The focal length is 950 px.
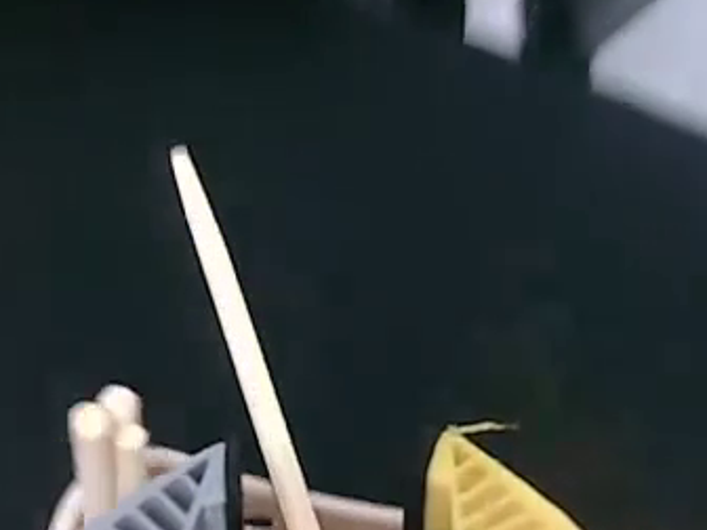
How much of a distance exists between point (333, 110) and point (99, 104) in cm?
10.4

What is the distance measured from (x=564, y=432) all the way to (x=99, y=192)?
0.717 ft

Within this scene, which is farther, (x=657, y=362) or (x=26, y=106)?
(x=657, y=362)

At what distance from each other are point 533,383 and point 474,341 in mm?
32

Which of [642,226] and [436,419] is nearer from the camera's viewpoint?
[436,419]

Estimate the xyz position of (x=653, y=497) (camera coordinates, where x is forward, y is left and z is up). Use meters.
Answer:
(0.421, -0.129, -0.101)

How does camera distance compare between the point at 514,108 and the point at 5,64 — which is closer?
the point at 5,64

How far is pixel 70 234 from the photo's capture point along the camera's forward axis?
34.2 centimetres

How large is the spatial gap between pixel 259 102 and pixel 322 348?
0.362ft

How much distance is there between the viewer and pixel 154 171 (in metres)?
0.368

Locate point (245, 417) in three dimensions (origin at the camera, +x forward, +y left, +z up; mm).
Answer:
(344, 39, -56)

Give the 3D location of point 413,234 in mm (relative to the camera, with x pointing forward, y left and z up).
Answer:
(418, -26, 13)

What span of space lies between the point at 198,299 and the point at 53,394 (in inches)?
2.57

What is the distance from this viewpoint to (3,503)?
295 millimetres

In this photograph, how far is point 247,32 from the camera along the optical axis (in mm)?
418

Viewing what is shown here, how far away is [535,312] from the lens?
43.2 centimetres

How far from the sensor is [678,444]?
0.440m

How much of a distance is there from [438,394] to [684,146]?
0.228 m

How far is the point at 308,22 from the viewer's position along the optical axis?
43.5cm

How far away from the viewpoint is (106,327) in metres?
0.333

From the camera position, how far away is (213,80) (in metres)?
0.400
